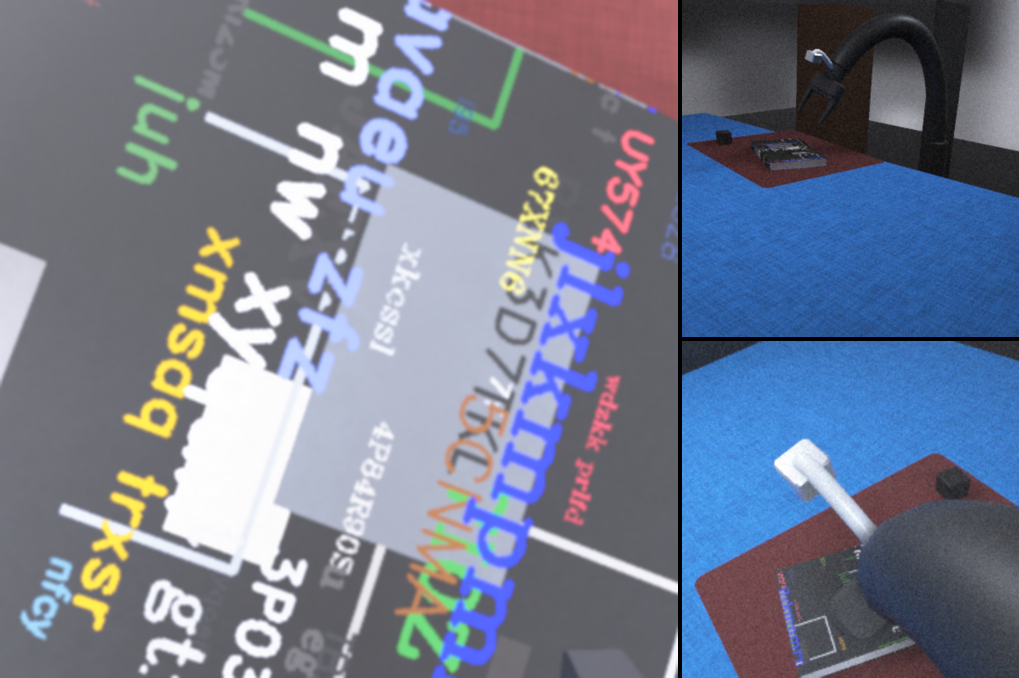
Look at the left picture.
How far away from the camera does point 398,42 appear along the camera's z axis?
0.892 feet

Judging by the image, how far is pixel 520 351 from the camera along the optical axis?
0.274 meters

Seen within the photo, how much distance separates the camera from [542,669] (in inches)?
10.58

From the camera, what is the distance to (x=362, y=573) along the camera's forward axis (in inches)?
10.17

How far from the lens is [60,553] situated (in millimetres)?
239

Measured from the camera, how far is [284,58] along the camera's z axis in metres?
0.264

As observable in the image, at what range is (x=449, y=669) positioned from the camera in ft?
0.860

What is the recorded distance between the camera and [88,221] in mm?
247

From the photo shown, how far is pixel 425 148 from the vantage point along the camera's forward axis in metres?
0.272

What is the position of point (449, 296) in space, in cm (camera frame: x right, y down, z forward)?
(2.2, -0.8, 27.0)

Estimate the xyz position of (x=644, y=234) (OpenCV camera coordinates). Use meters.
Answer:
(0.063, -0.022, 0.286)

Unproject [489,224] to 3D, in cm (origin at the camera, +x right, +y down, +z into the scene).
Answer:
(3.0, -2.3, 27.5)
